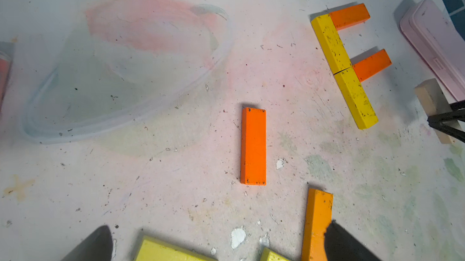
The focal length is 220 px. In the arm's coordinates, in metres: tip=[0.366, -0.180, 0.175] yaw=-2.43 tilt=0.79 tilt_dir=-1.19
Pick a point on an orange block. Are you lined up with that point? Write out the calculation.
Orange block: at (253, 116)
Going straight down, the gripper lands at: (174, 189)
Offset right in the image ≈ 0.093 m
Offset up in the image ≈ 0.079 m
Image right, in the arm's axes = (cos(yaw), sin(yaw)) = (cos(-2.43), sin(-2.43)) = (-0.757, -0.653)
Image up, in the arm's axes = (-sin(yaw), cos(yaw)) = (0.653, -0.757)
Move = offset right × image right + offset up × image up = 0.093 × (-0.757, -0.653) + 0.079 × (0.653, -0.757) = (-0.019, -0.121) m
Target = tip + move = (0.366, -0.180) + (-0.019, -0.121) = (0.347, -0.301) m
Distance to move = √((-0.019)² + (-0.121)²) = 0.122 m
Lined up (within 0.02 m)? 0.122 ≥ 0.02, so no
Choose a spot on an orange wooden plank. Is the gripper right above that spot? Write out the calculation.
Orange wooden plank: at (376, 63)
Going straight down, the gripper lands at: (174, 189)
Offset right in the image ≈ 0.318 m
Offset up in the image ≈ 0.176 m
Image right, in the arm's axes = (cos(yaw), sin(yaw)) = (cos(-2.43), sin(-2.43)) = (-0.757, -0.653)
Image up, in the arm's axes = (-sin(yaw), cos(yaw)) = (0.653, -0.757)
Move = offset right × image right + offset up × image up = 0.318 × (-0.757, -0.653) + 0.176 × (0.653, -0.757) = (-0.126, -0.341) m
Target = tip + move = (0.366, -0.180) + (-0.126, -0.341) = (0.240, -0.521) m
Distance to move = √((-0.126)² + (-0.341)²) = 0.364 m
Lined up (within 0.02 m)? 0.364 ≥ 0.02, so no
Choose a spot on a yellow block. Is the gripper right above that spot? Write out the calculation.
Yellow block: at (365, 118)
Going straight down, the gripper lands at: (174, 189)
Offset right in the image ≈ 0.278 m
Offset up in the image ≈ 0.088 m
Image right, in the arm's axes = (cos(yaw), sin(yaw)) = (cos(-2.43), sin(-2.43)) = (-0.757, -0.653)
Image up, in the arm's axes = (-sin(yaw), cos(yaw)) = (0.653, -0.757)
Move = offset right × image right + offset up × image up = 0.278 × (-0.757, -0.653) + 0.088 × (0.653, -0.757) = (-0.153, -0.248) m
Target = tip + move = (0.366, -0.180) + (-0.153, -0.248) = (0.213, -0.428) m
Distance to move = √((-0.153)² + (-0.248)²) = 0.291 m
Lined up (within 0.02 m)? 0.291 ≥ 0.02, so no
